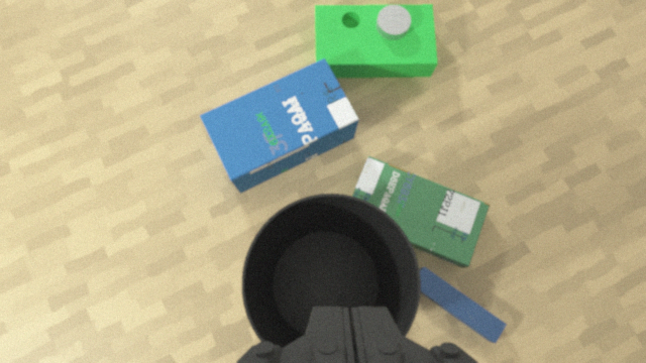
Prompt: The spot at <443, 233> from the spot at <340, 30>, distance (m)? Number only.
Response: 0.161

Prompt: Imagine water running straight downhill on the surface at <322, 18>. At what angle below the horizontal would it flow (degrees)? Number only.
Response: 0

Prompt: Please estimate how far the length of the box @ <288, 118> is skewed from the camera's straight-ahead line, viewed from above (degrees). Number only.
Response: 59

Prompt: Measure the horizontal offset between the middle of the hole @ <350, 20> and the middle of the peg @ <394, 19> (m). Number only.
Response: 0.030

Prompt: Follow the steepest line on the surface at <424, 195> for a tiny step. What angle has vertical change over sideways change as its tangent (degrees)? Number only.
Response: 0

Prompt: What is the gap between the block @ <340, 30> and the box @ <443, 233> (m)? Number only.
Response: 0.065

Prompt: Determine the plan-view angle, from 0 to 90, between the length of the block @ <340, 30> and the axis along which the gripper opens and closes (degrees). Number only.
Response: 2

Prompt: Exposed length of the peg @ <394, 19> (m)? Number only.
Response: 0.008

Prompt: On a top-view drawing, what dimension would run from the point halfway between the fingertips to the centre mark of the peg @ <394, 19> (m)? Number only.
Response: 0.206

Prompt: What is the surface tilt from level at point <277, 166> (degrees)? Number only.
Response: 90

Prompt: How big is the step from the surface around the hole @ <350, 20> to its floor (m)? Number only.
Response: 0.010

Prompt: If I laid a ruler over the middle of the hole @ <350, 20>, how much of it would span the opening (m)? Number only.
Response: 0.014

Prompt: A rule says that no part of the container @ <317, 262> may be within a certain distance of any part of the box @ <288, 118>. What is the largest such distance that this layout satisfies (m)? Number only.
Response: 0.045

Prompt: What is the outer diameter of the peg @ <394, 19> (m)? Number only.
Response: 0.024

